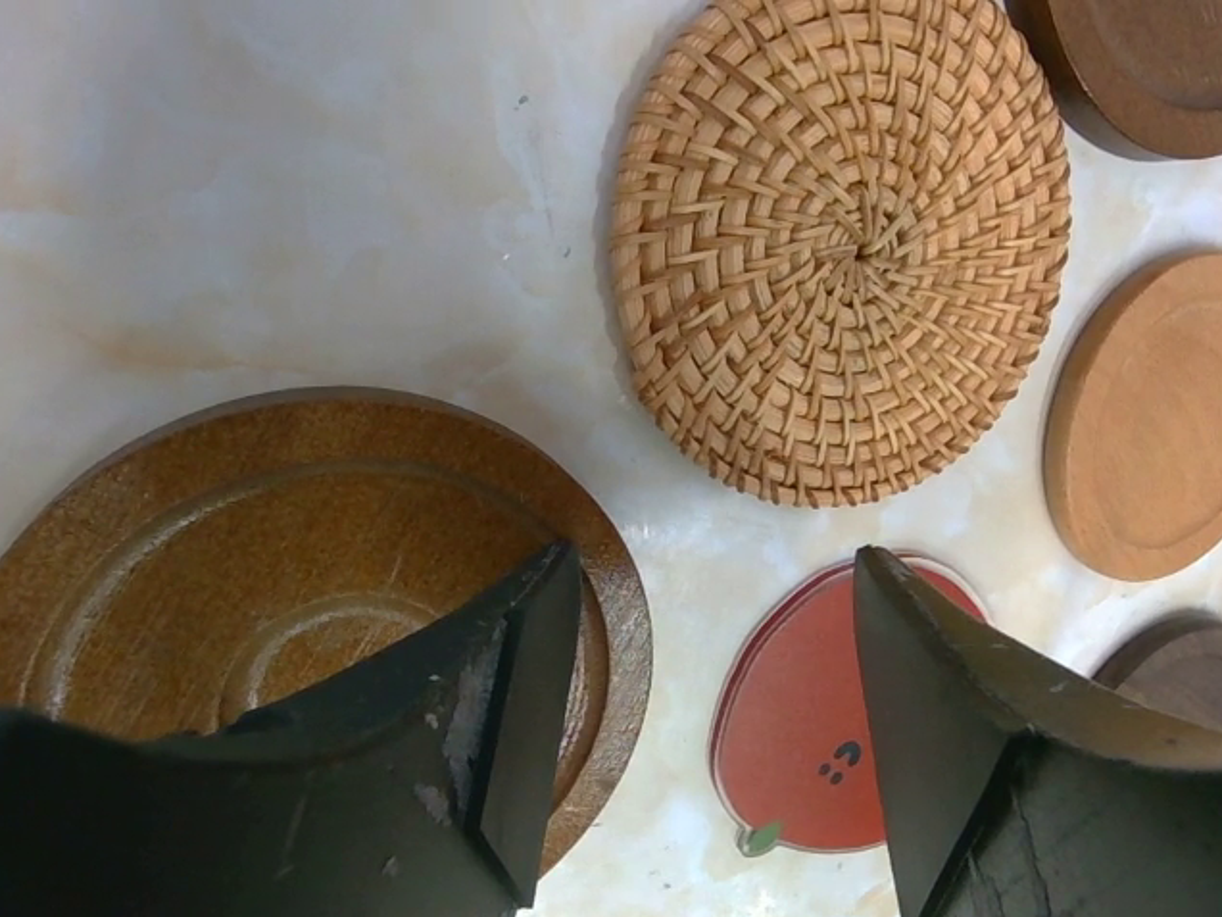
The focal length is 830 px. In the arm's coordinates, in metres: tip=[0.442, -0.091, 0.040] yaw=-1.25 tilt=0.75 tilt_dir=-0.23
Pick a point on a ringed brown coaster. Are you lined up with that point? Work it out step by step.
Ringed brown coaster: at (840, 220)
Where the gripper would land if it went straight down: (660, 532)
Gap right in the image ≈ 0.034 m
Gap up in the image ≈ 0.061 m
Image right, in the arm's axes = (cos(yaw), sin(yaw)) = (cos(-1.25), sin(-1.25)) = (0.315, -0.949)
Image up, in the arm's axes = (-sin(yaw), cos(yaw)) = (0.949, 0.315)
Move = gap right · image right + gap up · image up = 0.034 · (0.315, -0.949) + 0.061 · (0.949, 0.315) = (0.069, -0.013) m
New position = tip + move = (0.442, -0.091) + (0.069, -0.013) = (0.511, -0.104) m
Distance to move = √(0.069² + (-0.013)²) = 0.070 m
Lined up (within 0.02 m)? 0.070 ≥ 0.02, so no
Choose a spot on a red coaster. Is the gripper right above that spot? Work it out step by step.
Red coaster: at (794, 769)
Where the gripper would land if it went straight down: (660, 532)
Gap right in the image ≈ 0.034 m
Gap up in the image ≈ -0.065 m
Image right, in the arm's axes = (cos(yaw), sin(yaw)) = (cos(-1.25), sin(-1.25)) = (0.315, -0.949)
Image up, in the arm's axes = (-sin(yaw), cos(yaw)) = (0.949, 0.315)
Move = gap right · image right + gap up · image up = 0.034 · (0.315, -0.949) + (-0.065) · (0.949, 0.315) = (-0.051, -0.053) m
New position = tip + move = (0.442, -0.091) + (-0.051, -0.053) = (0.391, -0.144) m
Distance to move = √((-0.051)² + (-0.053)²) = 0.074 m
Lined up (within 0.02 m)? 0.074 ≥ 0.02, so no
